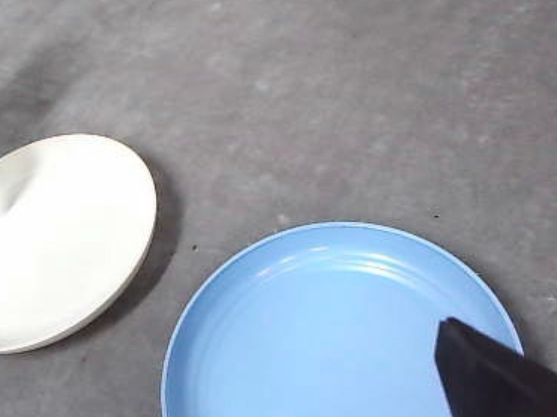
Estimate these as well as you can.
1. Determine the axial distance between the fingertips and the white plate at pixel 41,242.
Estimated 38.3 cm.
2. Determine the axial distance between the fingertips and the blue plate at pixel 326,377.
Estimated 22.4 cm.
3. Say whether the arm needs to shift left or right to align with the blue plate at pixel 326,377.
The blue plate at pixel 326,377? right.
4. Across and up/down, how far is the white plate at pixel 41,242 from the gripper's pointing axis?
Aligning the claw with the white plate at pixel 41,242 in the gripper's frame takes 11.7 cm left and 17.1 cm down.
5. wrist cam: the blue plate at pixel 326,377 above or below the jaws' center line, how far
Move 18.0 cm down.
